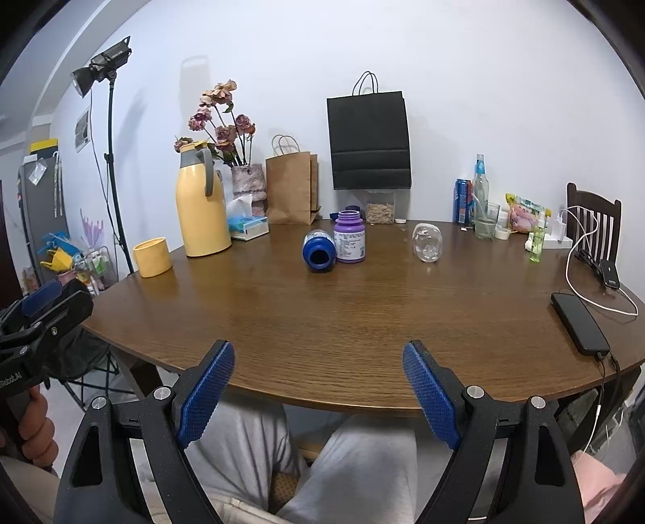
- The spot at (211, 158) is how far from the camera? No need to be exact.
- 51 cm.
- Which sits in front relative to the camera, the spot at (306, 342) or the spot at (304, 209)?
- The spot at (306, 342).
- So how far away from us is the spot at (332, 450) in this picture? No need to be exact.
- 30 cm.
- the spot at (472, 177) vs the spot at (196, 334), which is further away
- The spot at (472, 177).
